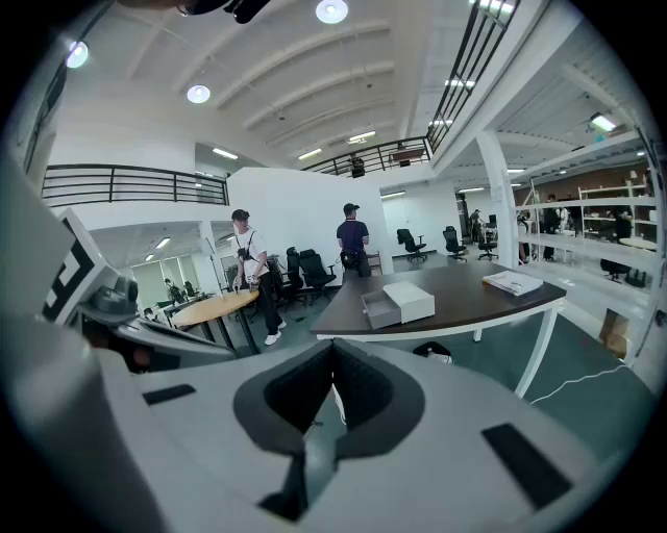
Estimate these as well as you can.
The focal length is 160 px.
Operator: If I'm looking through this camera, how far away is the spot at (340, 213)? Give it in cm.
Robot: 328.9 centimeters
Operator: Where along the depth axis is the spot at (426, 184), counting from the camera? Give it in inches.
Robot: 179.7 inches
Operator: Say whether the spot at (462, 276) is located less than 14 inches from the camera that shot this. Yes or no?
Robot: No
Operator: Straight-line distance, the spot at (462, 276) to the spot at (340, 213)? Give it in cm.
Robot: 278.6 centimeters
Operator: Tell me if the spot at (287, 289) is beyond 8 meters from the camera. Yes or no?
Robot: No
